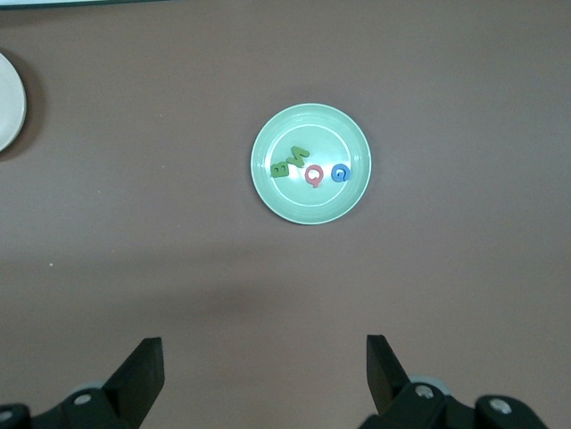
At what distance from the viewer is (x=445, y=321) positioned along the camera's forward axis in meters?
0.60

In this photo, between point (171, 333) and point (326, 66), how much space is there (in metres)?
0.53

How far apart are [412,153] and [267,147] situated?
24.8 cm

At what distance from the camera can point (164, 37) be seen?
58.4 centimetres

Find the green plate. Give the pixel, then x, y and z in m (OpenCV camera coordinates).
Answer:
(308,201), at (0.035, -0.024, 0.589)

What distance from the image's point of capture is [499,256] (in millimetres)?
593

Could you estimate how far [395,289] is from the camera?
59.6 cm

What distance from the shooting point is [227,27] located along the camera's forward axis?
1.911ft

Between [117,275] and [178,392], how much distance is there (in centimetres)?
23.3

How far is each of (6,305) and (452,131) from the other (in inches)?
32.85

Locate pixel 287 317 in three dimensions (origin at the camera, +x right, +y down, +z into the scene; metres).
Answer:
(0.000, 0.177, 0.600)

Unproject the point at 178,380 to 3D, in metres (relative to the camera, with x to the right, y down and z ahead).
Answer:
(-0.192, 0.290, 0.606)

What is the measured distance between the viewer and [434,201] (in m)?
0.59

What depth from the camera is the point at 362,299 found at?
597mm

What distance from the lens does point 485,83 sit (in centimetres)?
58.2

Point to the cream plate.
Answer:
(10, 104)
